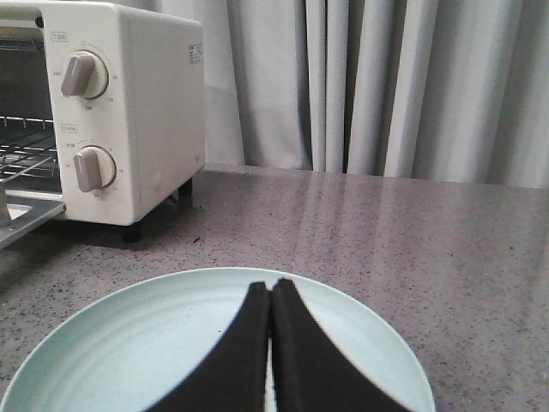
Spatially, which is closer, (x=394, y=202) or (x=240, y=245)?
(x=240, y=245)

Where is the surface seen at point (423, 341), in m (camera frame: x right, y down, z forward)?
(0.099, 0.098, 0.286)

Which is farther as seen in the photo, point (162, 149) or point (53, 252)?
point (162, 149)

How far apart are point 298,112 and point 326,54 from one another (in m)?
0.097

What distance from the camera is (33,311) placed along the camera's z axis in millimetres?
297

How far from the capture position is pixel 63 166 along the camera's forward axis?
1.213 feet

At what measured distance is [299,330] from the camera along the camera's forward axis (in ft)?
0.280

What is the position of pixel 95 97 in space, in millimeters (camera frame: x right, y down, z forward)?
(-148, -81, 344)

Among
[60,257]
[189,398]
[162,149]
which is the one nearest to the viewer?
[189,398]

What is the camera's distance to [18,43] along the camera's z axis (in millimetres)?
371

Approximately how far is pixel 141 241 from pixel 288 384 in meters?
0.368

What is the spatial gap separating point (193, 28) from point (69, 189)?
22.2 centimetres

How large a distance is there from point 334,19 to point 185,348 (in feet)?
1.745

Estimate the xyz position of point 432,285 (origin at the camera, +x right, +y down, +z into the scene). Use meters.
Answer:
(0.131, 0.075, 0.358)

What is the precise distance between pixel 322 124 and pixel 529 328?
0.440 meters

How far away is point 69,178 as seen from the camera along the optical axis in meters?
0.371

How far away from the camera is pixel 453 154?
26.45 inches

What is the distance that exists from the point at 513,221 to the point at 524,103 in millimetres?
229

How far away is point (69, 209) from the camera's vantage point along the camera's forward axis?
0.379 m

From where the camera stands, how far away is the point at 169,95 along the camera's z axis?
0.422m

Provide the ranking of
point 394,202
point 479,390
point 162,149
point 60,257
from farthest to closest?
point 394,202, point 162,149, point 60,257, point 479,390

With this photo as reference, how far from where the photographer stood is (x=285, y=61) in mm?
664

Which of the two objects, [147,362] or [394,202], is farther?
[394,202]
